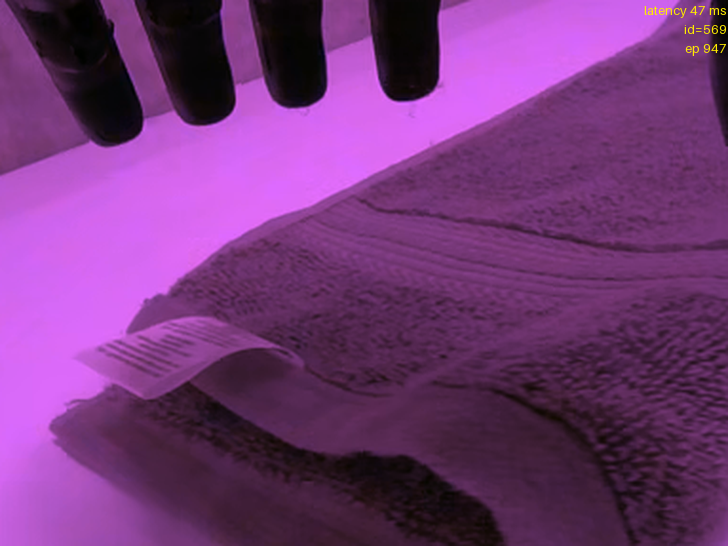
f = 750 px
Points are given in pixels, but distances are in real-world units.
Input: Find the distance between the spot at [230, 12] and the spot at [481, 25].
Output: approximately 9.5 inches
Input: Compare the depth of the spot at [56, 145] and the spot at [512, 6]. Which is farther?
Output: the spot at [512, 6]
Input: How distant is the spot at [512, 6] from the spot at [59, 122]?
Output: approximately 18.4 inches
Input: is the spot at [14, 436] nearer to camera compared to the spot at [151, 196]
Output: yes
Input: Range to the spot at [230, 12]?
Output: approximately 28.7 inches
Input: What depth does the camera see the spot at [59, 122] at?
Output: approximately 26.0 inches
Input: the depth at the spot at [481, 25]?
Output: approximately 29.4 inches
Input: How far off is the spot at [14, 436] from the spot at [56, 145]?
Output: approximately 18.6 inches
